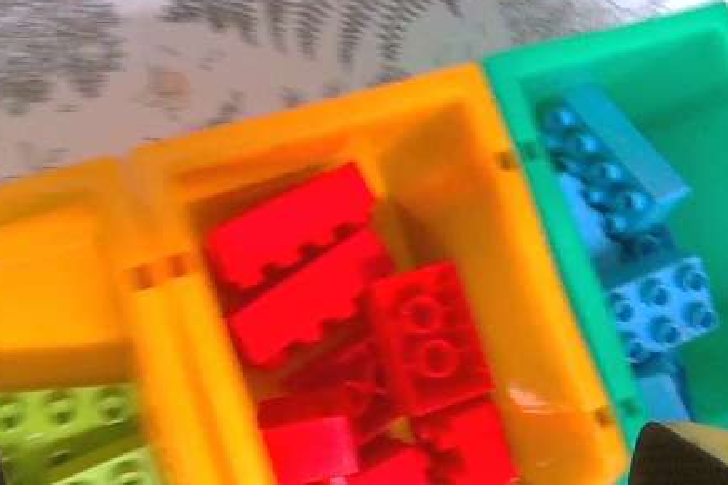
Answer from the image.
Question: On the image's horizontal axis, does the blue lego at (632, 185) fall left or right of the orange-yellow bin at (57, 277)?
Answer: Right

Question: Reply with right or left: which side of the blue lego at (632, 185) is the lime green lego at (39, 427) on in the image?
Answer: Left

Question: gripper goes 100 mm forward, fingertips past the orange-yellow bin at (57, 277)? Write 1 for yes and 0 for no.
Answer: 0

